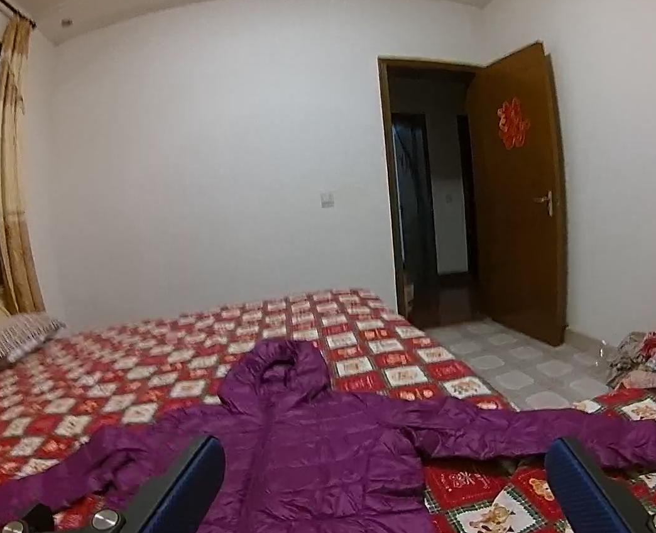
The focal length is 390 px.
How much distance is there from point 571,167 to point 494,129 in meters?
0.754

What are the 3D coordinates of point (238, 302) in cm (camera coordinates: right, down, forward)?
(-59.8, 22.7, 252.2)

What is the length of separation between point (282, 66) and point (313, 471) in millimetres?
2603

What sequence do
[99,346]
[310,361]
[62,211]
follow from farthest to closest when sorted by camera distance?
[62,211] → [99,346] → [310,361]

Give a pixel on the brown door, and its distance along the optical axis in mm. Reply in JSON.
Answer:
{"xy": [519, 195], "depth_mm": 2387}

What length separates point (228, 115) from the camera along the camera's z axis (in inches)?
94.69

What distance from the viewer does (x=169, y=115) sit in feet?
7.656

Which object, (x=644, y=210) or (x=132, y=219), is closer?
(x=644, y=210)

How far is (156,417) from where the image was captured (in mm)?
686

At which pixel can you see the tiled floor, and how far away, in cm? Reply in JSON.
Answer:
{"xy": [563, 363], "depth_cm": 185.3}

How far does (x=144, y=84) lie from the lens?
2277mm

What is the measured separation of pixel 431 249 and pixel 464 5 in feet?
8.516

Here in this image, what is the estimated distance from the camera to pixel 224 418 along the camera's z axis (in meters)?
0.624

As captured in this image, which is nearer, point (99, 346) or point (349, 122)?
point (99, 346)

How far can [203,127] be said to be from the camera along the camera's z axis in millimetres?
2385

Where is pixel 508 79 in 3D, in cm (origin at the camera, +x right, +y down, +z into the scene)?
(119.1, -137.0, 228.1)

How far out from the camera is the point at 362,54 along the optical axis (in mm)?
2509

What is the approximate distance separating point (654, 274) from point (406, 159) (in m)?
3.051

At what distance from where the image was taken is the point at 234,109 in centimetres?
240.8
